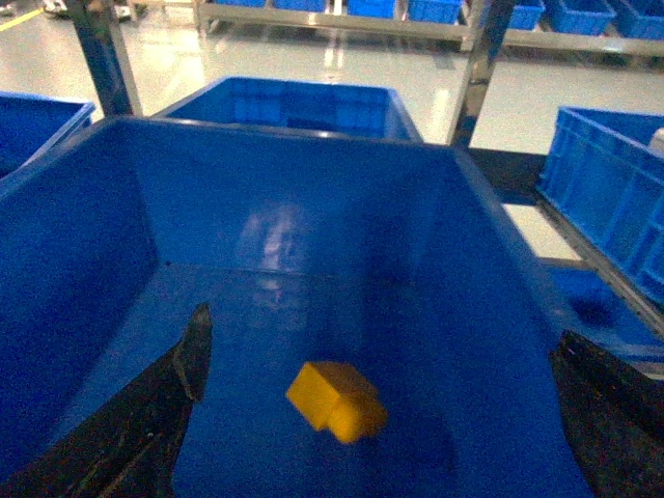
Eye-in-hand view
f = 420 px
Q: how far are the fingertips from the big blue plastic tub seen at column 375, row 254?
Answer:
The gap is 379 millimeters.
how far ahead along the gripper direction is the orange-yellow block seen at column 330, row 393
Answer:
About 124 millimeters, forward only.
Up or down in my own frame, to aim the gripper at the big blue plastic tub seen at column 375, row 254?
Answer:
It's down in the gripper's frame.
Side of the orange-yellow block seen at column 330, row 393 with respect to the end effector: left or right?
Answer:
Left, as far as I can tell.
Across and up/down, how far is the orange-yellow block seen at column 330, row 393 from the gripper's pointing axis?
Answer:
You'd move 16 millimeters to the left and 157 millimeters down.
